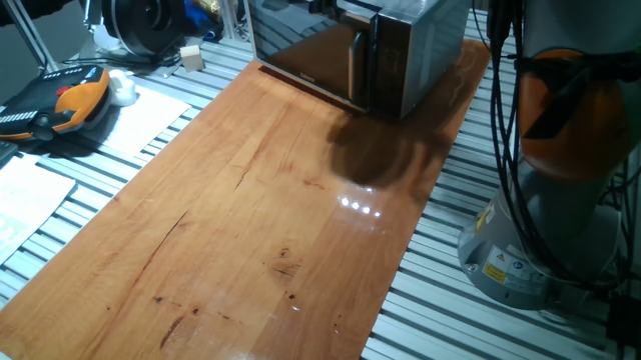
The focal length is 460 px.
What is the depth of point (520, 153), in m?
0.542
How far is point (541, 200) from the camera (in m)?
0.663
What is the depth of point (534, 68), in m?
0.500
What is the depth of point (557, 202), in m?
0.555
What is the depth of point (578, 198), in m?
0.529
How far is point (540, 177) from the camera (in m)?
0.533
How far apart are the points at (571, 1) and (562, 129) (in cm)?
12.8
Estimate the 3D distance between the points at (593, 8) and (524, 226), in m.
0.328
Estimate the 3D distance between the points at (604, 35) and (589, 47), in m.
0.016
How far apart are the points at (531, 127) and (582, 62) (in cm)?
8.4
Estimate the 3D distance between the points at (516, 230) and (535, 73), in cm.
27.1
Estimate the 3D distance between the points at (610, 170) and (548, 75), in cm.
12.4
